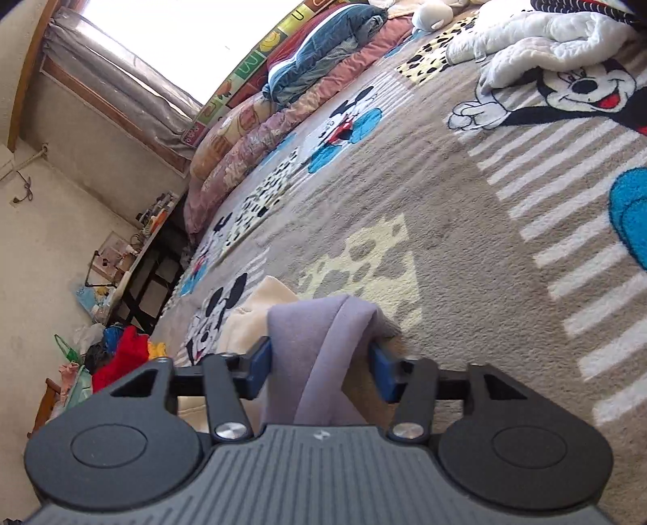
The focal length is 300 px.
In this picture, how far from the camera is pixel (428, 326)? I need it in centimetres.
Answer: 18.0 cm
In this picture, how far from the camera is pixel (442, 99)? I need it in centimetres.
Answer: 32.3 cm
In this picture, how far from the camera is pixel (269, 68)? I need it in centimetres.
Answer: 115.6 cm
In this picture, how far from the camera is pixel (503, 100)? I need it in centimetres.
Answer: 22.7 cm
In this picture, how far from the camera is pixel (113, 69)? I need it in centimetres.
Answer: 112.3 cm
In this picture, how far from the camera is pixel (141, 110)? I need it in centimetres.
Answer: 134.5 cm
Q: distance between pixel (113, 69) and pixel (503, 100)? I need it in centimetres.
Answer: 191.9 cm
